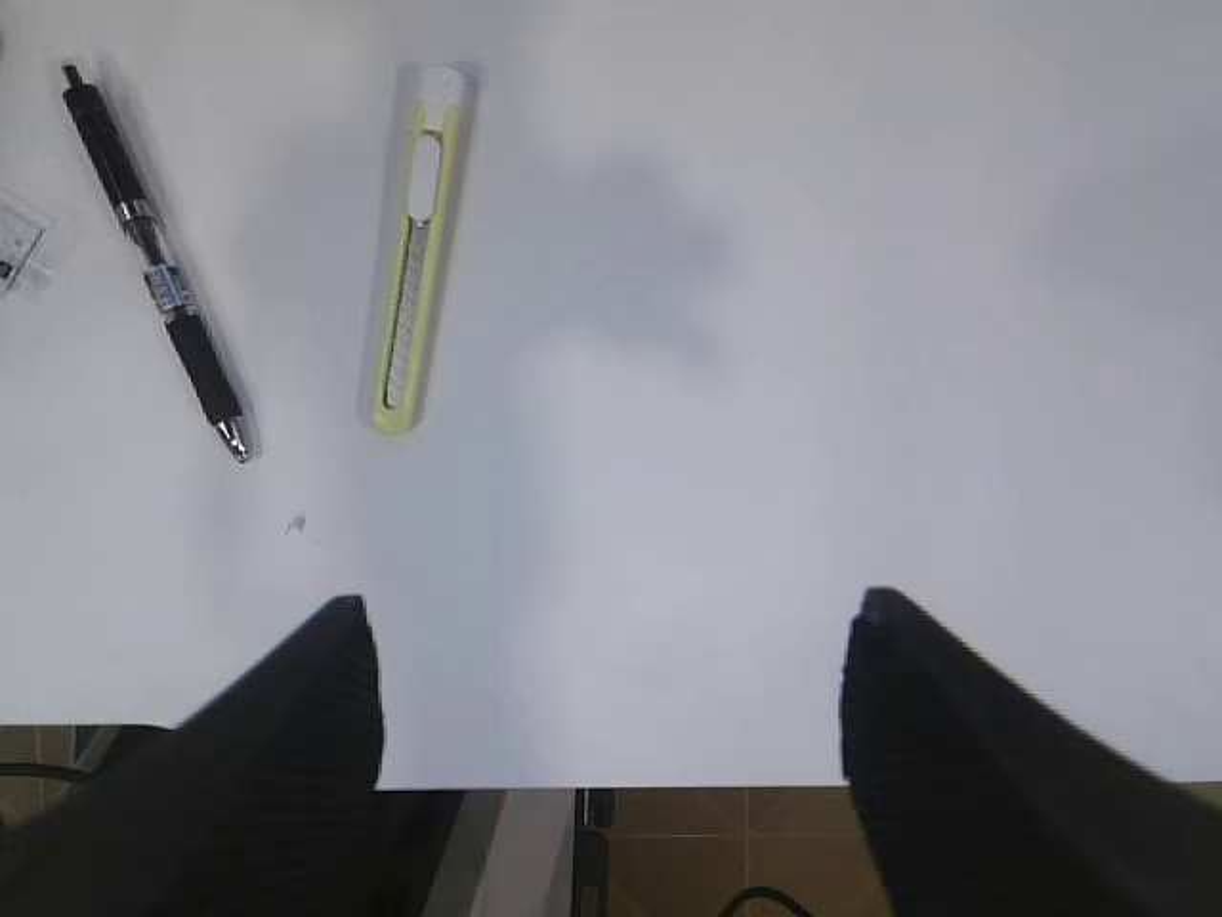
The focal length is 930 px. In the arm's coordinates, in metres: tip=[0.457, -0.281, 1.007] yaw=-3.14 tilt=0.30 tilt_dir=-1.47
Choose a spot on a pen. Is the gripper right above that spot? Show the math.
Pen: at (86, 106)
Spot straight below the gripper: (613, 415)
Error right in the image ≈ -0.177 m
Error up in the image ≈ 0.105 m
Image right, in the arm's axes = (cos(yaw), sin(yaw)) = (cos(-3.14), sin(-3.14)) = (-1.000, -0.002)
Image up, in the arm's axes = (-sin(yaw), cos(yaw)) = (0.002, -1.000)
Move = error right * image right + error up * image up = -0.177 * (-1.000, -0.002) + 0.105 * (0.002, -1.000) = (0.177, -0.105) m
Target = tip + move = (0.457, -0.281) + (0.177, -0.105) = (0.634, -0.386) m
Distance to move = sqrt(0.177^2 + (-0.105)^2) = 0.206 m
Lined up (within 0.02 m)? 0.206 >= 0.02, so no
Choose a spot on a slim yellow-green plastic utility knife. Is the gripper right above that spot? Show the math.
Slim yellow-green plastic utility knife: at (405, 358)
Spot straight below the gripper: (613, 415)
Error right in the image ≈ -0.073 m
Error up in the image ≈ 0.020 m
Image right, in the arm's axes = (cos(yaw), sin(yaw)) = (cos(-3.14), sin(-3.14)) = (-1.000, -0.002)
Image up, in the arm's axes = (-sin(yaw), cos(yaw)) = (0.002, -1.000)
Move = error right * image right + error up * image up = -0.073 * (-1.000, -0.002) + 0.020 * (0.002, -1.000) = (0.073, -0.020) m
Target = tip + move = (0.457, -0.281) + (0.073, -0.020) = (0.530, -0.301) m
Distance to move = sqrt(0.073^2 + (-0.020)^2) = 0.076 m
Lined up (within 0.02 m)? 0.076 >= 0.02, so no
